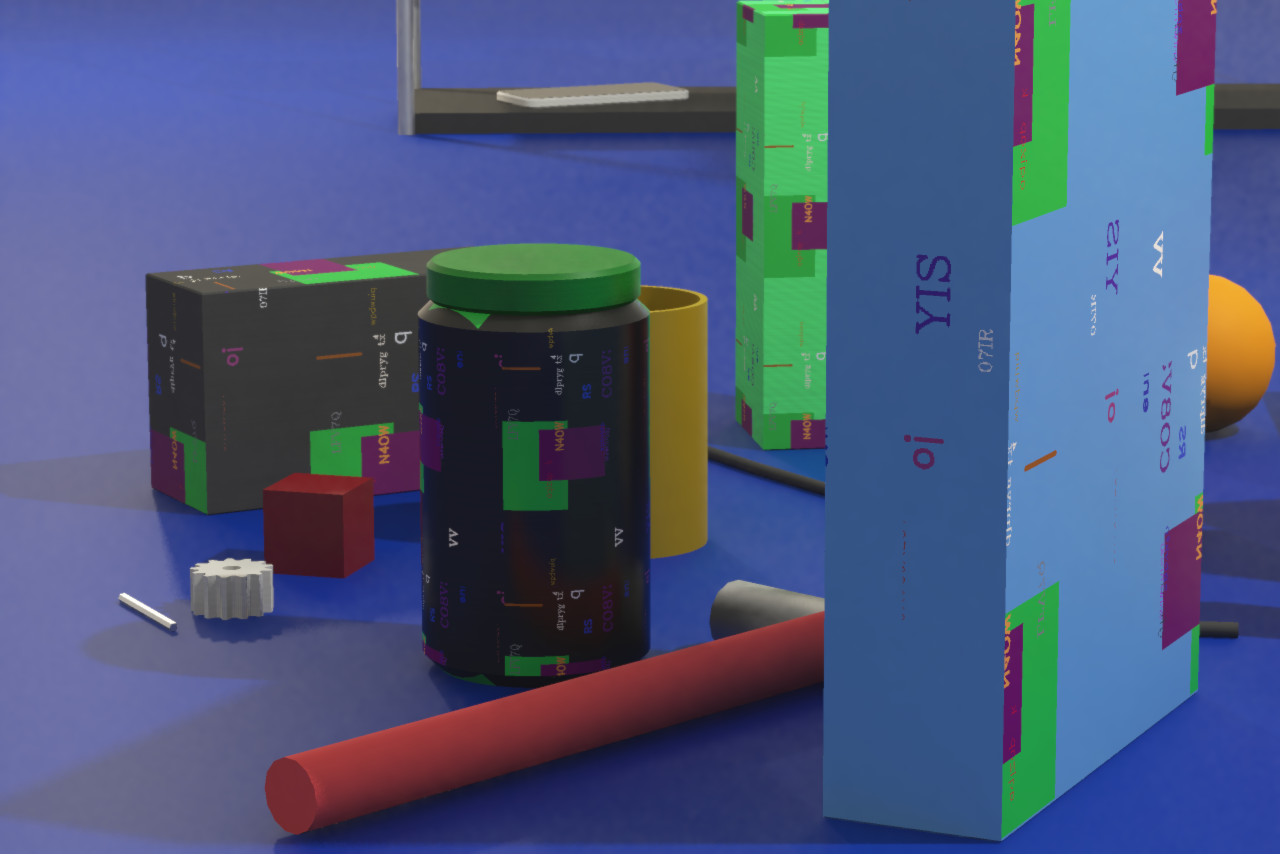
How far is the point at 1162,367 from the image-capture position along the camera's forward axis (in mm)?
1289

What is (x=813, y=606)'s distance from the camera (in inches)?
54.39

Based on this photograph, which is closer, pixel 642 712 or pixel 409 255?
pixel 642 712

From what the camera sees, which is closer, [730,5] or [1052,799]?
[1052,799]

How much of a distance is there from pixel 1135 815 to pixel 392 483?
558 millimetres

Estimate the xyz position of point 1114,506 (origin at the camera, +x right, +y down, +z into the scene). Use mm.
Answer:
(158, 26, 1256)

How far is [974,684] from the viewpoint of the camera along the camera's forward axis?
117.8 cm

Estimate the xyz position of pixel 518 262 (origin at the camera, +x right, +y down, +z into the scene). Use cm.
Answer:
(-4.4, -6.0, 136.4)

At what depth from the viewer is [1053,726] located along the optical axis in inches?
47.98

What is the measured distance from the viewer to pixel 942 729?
1.185 m

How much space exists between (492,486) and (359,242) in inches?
43.81

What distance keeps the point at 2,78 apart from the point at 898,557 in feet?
7.851

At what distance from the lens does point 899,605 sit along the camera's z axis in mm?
1184

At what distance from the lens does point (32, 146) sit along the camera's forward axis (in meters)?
2.950

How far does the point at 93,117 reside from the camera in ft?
10.315

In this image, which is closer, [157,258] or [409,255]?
[409,255]

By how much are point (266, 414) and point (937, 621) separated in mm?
544
